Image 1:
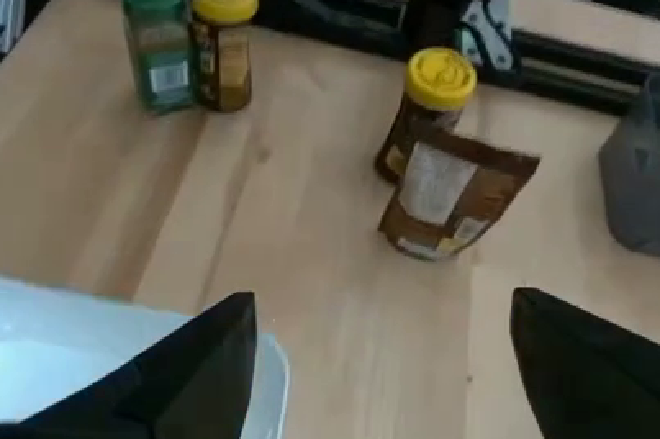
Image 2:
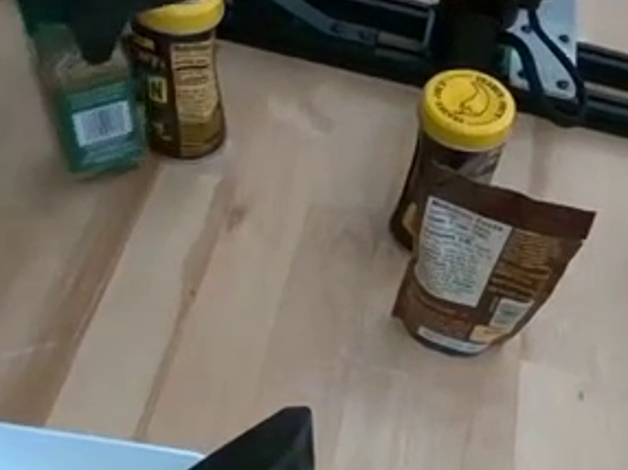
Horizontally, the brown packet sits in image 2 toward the right.
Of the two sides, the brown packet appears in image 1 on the right.
